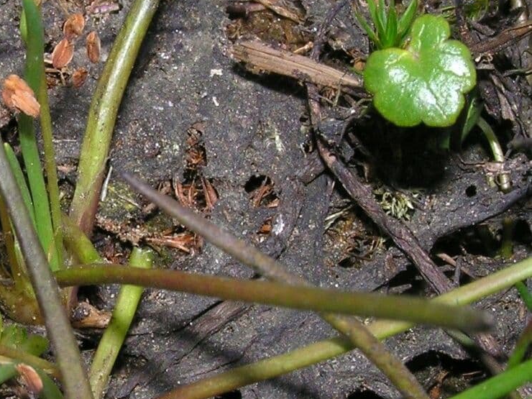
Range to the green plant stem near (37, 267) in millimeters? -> 73 mm
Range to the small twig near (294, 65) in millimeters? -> 97 mm
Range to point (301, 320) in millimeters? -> 91 mm
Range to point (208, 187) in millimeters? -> 96 mm
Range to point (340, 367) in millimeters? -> 91 mm
